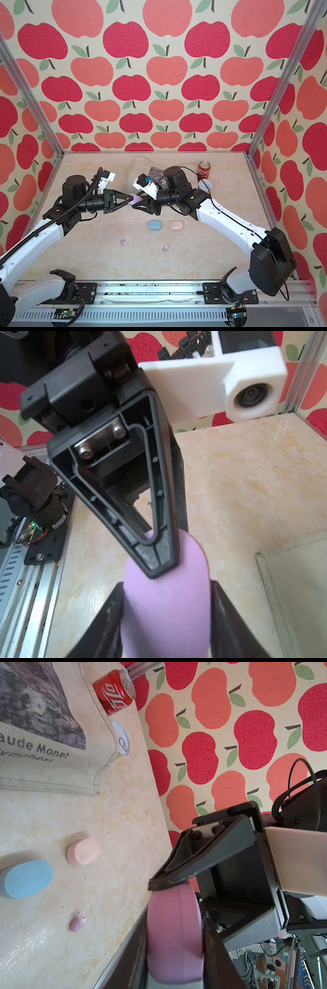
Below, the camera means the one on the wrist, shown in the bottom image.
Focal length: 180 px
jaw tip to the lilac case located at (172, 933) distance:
1.6 cm
